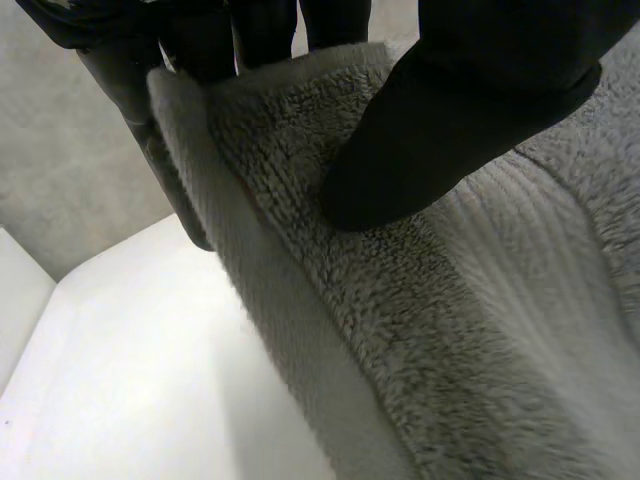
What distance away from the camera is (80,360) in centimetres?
39.4

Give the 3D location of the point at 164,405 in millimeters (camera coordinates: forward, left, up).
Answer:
(299, 120, -125)

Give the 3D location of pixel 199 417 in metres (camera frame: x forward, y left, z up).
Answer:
(0.276, 0.086, -0.123)

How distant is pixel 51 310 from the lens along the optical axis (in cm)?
51.1

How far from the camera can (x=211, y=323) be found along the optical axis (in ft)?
1.192

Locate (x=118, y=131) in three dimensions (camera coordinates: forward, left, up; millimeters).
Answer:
(564, 293, 162)

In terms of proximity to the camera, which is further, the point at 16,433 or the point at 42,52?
the point at 42,52

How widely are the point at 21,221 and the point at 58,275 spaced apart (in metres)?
0.093

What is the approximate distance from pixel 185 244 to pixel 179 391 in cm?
25.7

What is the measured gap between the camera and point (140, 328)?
0.400 meters

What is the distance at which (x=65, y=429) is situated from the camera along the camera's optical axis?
321 millimetres

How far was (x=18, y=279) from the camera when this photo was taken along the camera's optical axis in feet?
1.702

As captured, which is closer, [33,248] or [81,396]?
[81,396]

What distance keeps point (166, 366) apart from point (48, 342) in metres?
0.212

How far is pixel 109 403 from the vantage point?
12.81 inches

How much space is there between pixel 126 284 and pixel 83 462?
9.71 inches

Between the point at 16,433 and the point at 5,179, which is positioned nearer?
the point at 16,433

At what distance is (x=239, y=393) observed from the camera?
0.281m

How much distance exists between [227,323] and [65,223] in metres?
0.391

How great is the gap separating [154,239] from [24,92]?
0.816 feet

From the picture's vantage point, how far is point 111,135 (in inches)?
22.13
